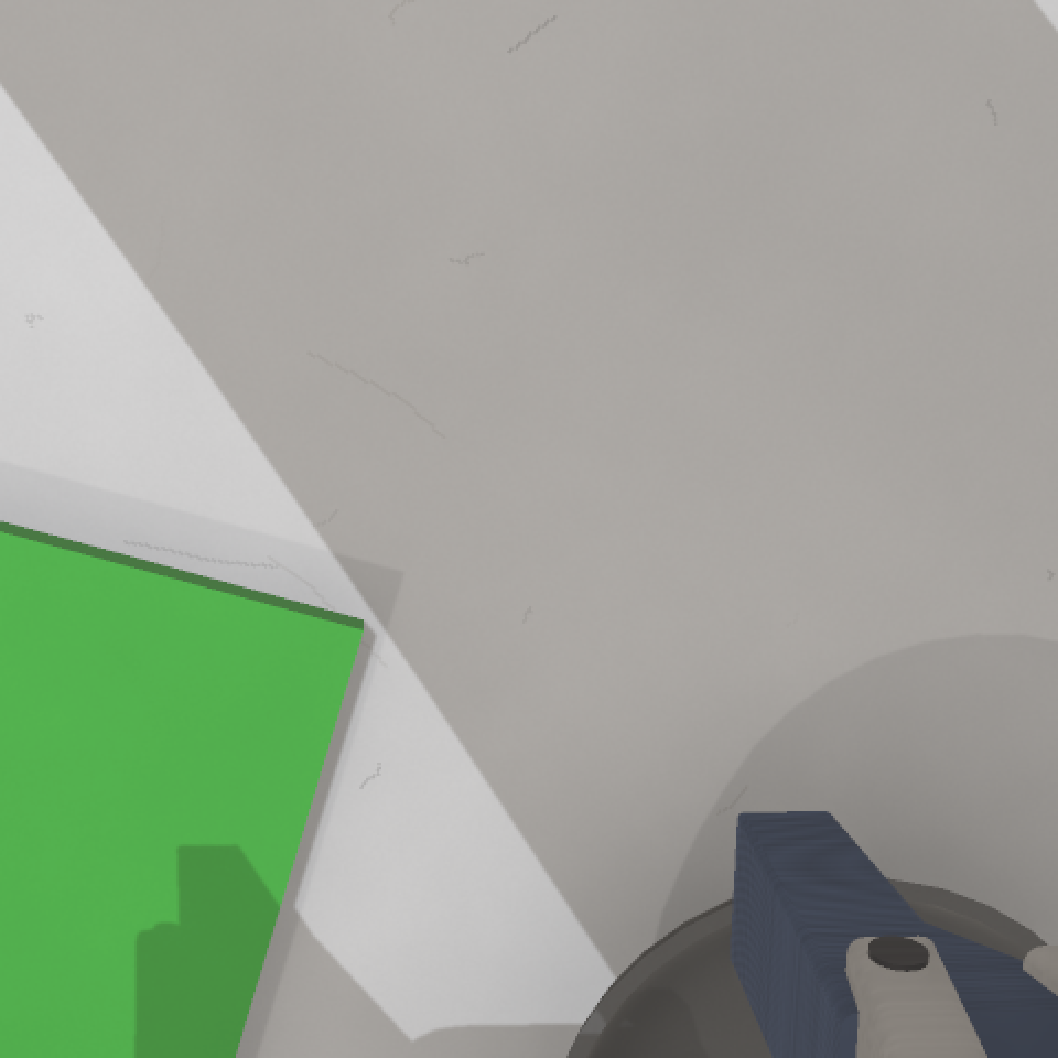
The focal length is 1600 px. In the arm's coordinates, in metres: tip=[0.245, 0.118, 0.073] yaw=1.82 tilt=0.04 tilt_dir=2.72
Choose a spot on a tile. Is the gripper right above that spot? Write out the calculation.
Tile: at (1, 770)
Where the gripper would land: (300, 595)
Error right in the picture ≈ -0.049 m
Error up in the picture ≈ -0.028 m
Picture right, in the arm's axes = (cos(yaw), sin(yaw)) = (cos(1.82), sin(1.82)) = (-0.247, 0.969)
Picture up, in the arm's axes = (-sin(yaw), cos(yaw)) = (-0.969, -0.247)
Move = error right × picture right + error up × picture up = -0.049 × (-0.247, 0.969) + (-0.028) × (-0.969, -0.247) = (0.039, -0.041) m
New position = tip + move = (0.245, 0.118) + (0.039, -0.041) = (0.284, 0.077) m
Length of the move = √(0.039² + (-0.041)²) = 0.057 m
Lined up (within 0.02 m)? 0.057 ≥ 0.02, so no
